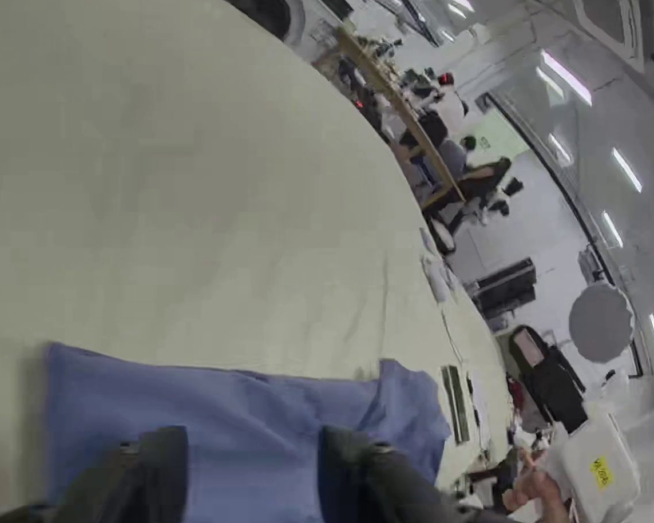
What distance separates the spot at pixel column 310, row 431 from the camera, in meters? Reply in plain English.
Roughly 0.244 metres.

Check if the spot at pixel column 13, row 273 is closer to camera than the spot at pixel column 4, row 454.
No

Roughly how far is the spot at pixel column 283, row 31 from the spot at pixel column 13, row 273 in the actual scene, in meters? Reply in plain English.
Somewhere around 1.589 metres.

